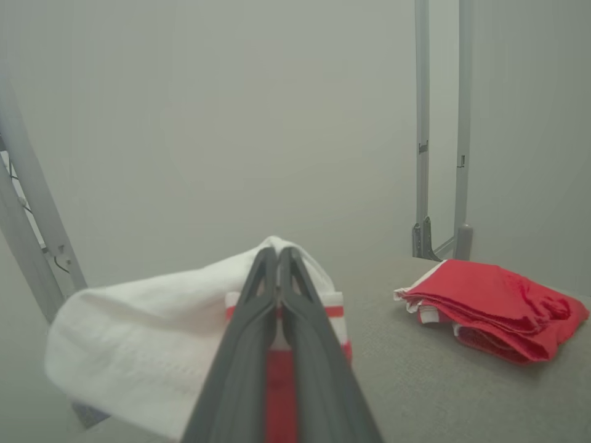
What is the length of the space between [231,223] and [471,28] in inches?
35.38

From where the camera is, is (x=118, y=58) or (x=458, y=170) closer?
(x=118, y=58)

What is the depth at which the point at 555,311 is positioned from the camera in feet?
1.019

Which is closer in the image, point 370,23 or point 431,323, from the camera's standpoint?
point 431,323

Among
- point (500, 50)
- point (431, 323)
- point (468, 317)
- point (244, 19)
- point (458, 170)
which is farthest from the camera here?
point (458, 170)

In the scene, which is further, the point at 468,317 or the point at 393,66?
the point at 393,66

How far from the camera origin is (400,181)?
3.298 ft

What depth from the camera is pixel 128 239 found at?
521 mm

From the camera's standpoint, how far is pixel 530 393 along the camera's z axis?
255 millimetres

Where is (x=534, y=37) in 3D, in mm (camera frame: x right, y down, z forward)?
(623, -481, 798)

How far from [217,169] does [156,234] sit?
172 mm

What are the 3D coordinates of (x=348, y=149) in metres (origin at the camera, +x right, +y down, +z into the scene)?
(0.142, -0.194, 0.832)

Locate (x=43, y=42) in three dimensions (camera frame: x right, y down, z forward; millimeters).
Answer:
(-359, -257, 412)

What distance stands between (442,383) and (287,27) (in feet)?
2.306

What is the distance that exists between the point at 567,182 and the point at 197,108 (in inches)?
37.18

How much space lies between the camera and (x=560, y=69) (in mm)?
773

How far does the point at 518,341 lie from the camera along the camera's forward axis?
0.888 feet

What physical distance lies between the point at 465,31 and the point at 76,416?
1344mm

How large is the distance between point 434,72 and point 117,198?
0.999m

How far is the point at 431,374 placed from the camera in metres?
0.289

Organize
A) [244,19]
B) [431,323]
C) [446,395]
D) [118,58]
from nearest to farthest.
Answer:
[446,395]
[431,323]
[118,58]
[244,19]

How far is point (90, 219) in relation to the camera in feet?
1.574

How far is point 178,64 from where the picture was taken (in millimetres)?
533
